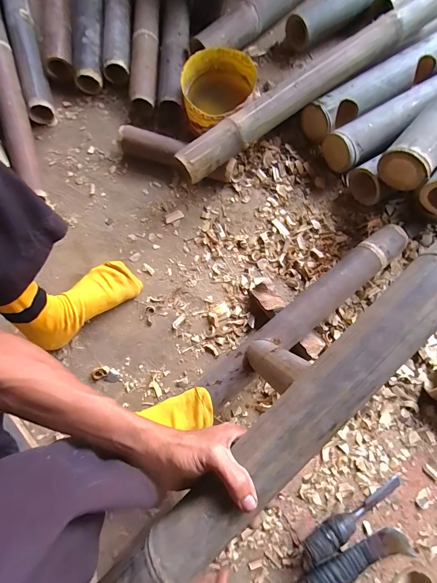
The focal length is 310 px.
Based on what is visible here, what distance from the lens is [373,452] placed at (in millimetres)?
535

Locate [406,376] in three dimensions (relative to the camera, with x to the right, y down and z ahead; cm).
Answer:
(33.8, 15.3, 55.5)

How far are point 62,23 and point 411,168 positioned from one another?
2.518 ft

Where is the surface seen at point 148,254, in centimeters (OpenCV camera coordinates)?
(-14.0, -7.4, 61.3)

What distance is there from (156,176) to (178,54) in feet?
0.87

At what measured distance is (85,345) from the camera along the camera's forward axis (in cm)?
57.3

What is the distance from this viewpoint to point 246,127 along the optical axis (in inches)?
21.60

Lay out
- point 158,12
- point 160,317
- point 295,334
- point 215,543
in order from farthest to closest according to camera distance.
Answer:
point 158,12
point 160,317
point 295,334
point 215,543

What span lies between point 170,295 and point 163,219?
0.523 feet

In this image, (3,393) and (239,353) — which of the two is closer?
(3,393)

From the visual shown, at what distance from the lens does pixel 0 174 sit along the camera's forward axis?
343 millimetres

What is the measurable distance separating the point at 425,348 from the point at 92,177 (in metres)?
0.73

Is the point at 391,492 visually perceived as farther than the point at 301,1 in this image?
No

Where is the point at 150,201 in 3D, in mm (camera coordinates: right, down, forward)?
(-141, -186, 635)

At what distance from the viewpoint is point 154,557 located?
0.28 metres

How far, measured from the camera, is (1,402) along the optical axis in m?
0.28

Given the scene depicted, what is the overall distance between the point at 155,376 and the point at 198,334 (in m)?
0.11

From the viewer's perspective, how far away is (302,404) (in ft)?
0.95

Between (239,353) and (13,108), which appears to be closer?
(239,353)

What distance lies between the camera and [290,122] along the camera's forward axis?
64.7 cm

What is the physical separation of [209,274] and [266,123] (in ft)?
0.97

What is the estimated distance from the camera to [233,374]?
49.5 centimetres

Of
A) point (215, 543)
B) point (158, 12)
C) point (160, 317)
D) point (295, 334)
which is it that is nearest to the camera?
point (215, 543)
